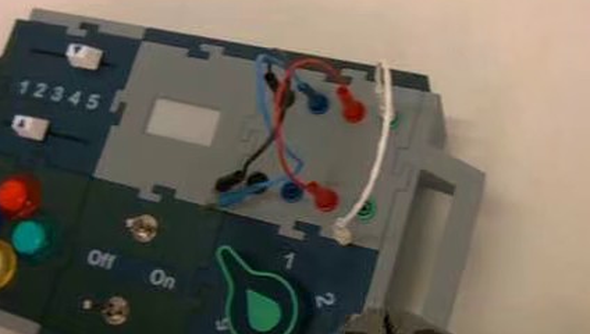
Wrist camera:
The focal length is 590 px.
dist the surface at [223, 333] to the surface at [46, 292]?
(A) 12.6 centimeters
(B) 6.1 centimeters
A
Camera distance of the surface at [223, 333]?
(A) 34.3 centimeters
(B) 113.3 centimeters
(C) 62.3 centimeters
A
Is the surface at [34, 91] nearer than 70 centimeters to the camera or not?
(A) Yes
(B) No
A
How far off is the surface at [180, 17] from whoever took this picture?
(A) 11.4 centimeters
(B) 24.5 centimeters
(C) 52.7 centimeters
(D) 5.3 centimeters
C
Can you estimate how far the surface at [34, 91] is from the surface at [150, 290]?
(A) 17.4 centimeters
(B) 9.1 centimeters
A
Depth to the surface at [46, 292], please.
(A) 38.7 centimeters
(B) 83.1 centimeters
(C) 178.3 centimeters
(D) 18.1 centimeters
A
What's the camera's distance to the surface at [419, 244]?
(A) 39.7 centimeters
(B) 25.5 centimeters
A
